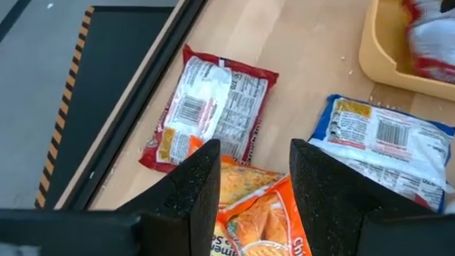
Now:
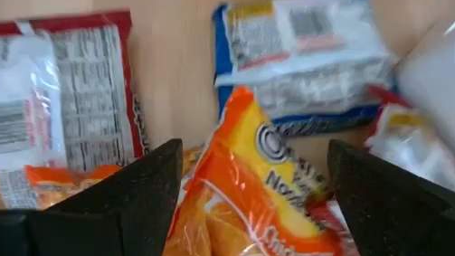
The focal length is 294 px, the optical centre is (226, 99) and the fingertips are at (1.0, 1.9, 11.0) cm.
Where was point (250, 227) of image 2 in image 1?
[289, 230]
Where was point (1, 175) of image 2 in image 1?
[176, 133]
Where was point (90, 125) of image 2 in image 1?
[228, 130]
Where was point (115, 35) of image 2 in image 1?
[264, 86]
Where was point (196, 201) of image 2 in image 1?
[268, 200]
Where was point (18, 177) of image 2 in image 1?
[183, 138]
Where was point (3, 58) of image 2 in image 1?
[205, 75]
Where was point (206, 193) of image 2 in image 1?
[275, 199]
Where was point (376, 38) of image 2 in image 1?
[439, 168]
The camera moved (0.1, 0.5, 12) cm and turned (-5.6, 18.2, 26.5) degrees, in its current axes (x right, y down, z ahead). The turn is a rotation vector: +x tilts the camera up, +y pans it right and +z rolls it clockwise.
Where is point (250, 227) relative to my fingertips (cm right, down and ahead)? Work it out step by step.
In image 1: (289, 230)
Lens distortion: small
Without the rotation = (289, 230) rotated by (5.6, -18.2, -26.5) degrees = (239, 175)
Shift in y = 175 - 227 = -52 px
Pixels from centre = 175 - 99 = 76 px
Depth = (focal length * move down - pixels from centre * move ahead) / shift = (294 * 0.5 - 76 * 12) / (-52) = (147 - 912) / (-52) = -765 / (-52) = 14.7 cm
Right of the camera = (x - centre x) * depth / focal length = (250 - 226) * 14.7 / 294 = 1.2 cm
Down from the camera = (y - centre y) * depth / focal length = (227 - 99) * 14.7 / 294 = 6.4 cm
Offset = (right, down, depth) - fingertips = (1.2, 6.4, 14.7) - (1.0, 1.9, 11.0) = (0.2, 4.5, 3.7) cm
Would closing now pinch that exact spot? no
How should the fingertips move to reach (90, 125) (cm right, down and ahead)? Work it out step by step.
In image 1: (228, 130)
Lens distortion: small
Without the rotation = (228, 130) rotated by (5.6, -18.2, -26.5) degrees = (143, 120)
Shift in x = 143 - 90 = 53 px
Pixels from centre = 143 - 226 = -83 px
Depth = (focal length * move right - pixels from centre * move ahead) / shift = (294 * 0.1 - (-83) * 12) / 53 = (29.4 - (-996)) / 53 = 1025.4 / 53 = 19.3 cm
Right of the camera = (x - centre x) * depth / focal length = (90 - 226) * 19.3 / 294 = -8.9 cm
Down from the camera = (y - centre y) * depth / focal length = (125 - 99) * 19.3 / 294 = 1.7 cm
Offset = (right, down, depth) - fingertips = (-8.9, 1.7, 19.3) - (1.0, 1.9, 11.0) = (-9.9, -0.2, 8.3) cm
Would closing now pinch that exact spot? no
